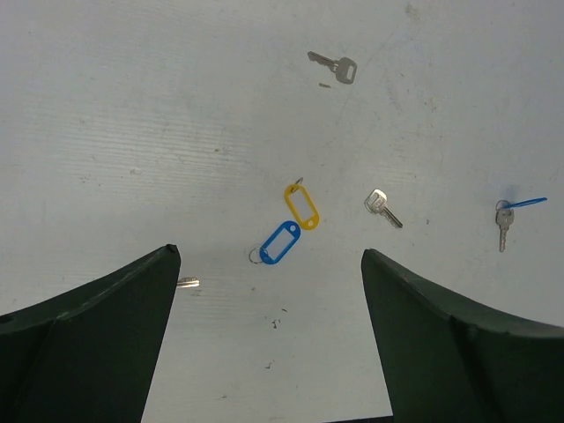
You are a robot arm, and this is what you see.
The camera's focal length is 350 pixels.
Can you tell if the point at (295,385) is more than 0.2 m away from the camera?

yes

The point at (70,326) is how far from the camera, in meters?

around 0.075 m

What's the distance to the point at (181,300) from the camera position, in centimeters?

around 31.2 cm

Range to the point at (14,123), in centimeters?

around 26.7 cm

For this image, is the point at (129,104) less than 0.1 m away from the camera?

no

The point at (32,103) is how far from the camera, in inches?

around 10.6 in

